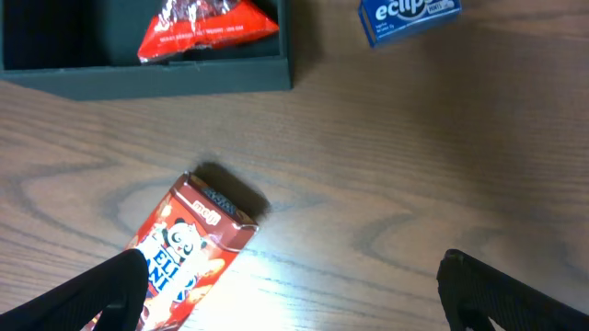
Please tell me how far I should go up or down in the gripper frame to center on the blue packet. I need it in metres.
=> Up 0.079 metres.
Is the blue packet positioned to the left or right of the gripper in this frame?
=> Right.
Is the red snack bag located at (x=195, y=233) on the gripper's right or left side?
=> Left.
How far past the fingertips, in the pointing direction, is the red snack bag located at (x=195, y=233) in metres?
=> 0.113 metres.
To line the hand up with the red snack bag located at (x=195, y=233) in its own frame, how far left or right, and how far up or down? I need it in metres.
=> Left 0.074 metres and down 0.072 metres.
